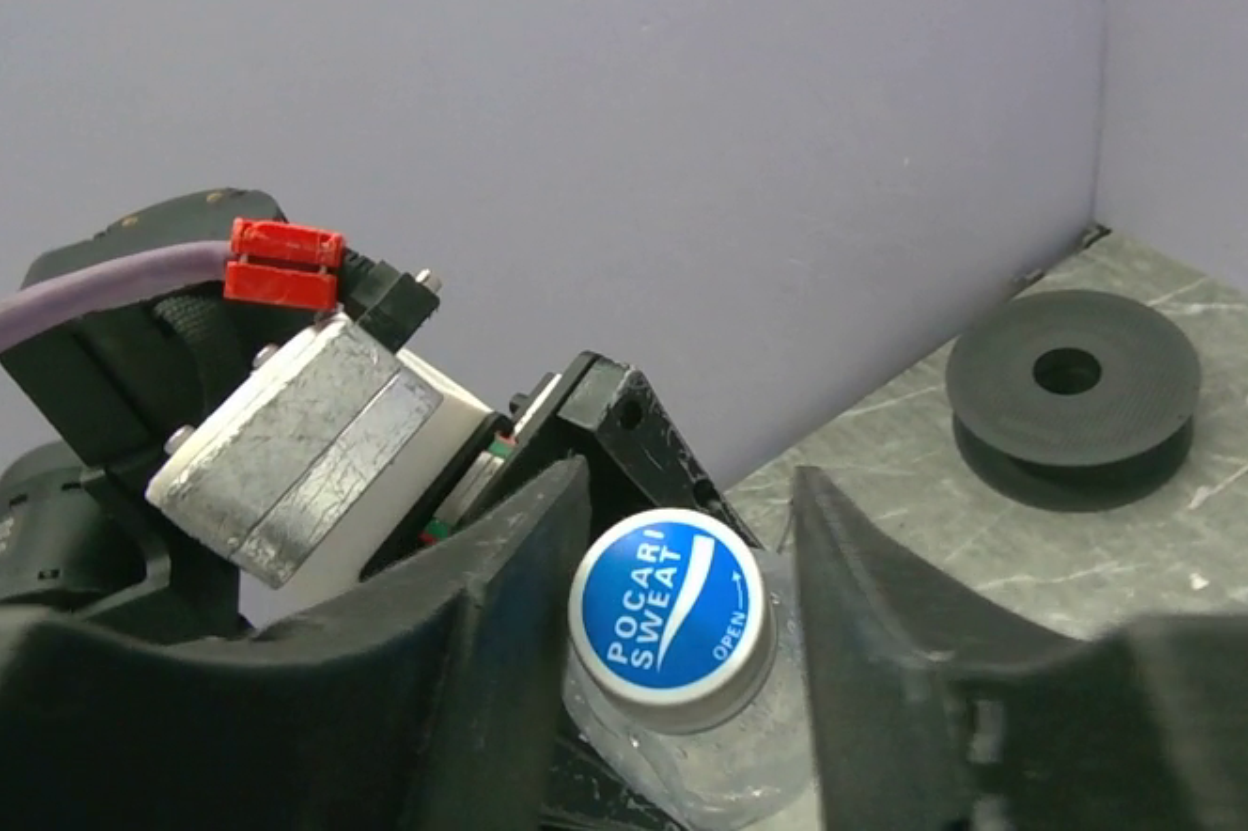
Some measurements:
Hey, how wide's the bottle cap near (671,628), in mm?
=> Close to 28 millimeters.
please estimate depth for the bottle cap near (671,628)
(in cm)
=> Close to 11.0 centimeters.
